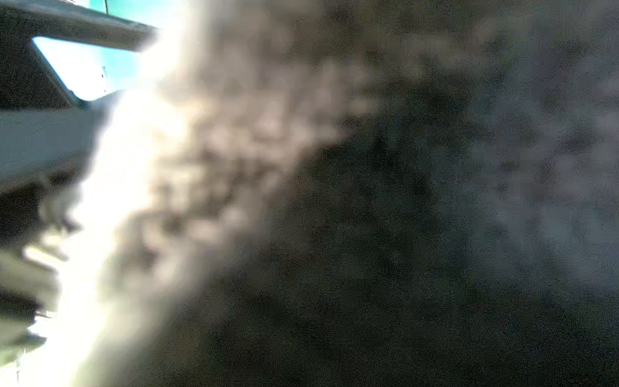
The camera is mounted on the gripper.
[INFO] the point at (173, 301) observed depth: 5.2 cm
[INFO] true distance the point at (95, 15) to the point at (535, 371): 15.1 cm
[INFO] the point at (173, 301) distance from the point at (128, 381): 1.4 cm
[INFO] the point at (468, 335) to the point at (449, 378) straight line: 0.7 cm
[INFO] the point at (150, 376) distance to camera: 4.7 cm
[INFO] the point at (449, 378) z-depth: 4.2 cm
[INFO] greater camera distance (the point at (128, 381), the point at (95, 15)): The point at (95, 15)
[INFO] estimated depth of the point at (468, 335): 4.3 cm
